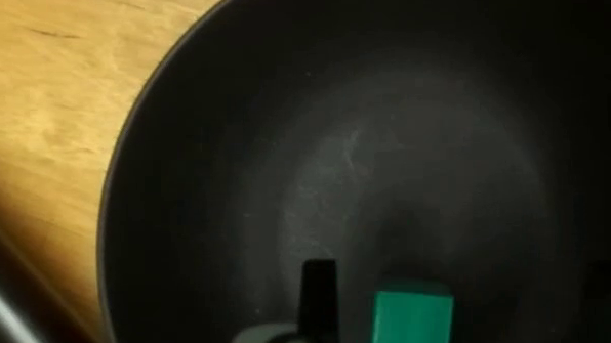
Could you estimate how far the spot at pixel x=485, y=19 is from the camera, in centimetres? From the lens, the spot at pixel x=485, y=19 is about 21.8 cm away.
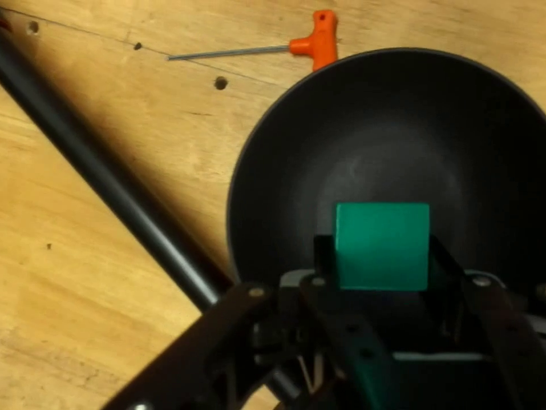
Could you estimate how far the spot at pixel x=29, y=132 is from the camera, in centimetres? From the lens, the spot at pixel x=29, y=132 is about 33.0 cm away.
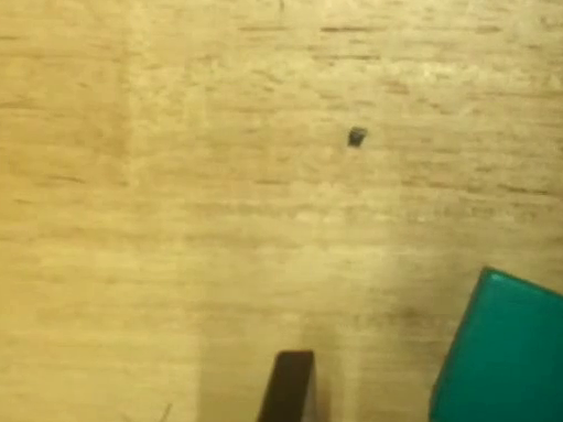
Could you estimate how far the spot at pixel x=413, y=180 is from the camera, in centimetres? From the lens, the spot at pixel x=413, y=180 is about 17.1 cm away.
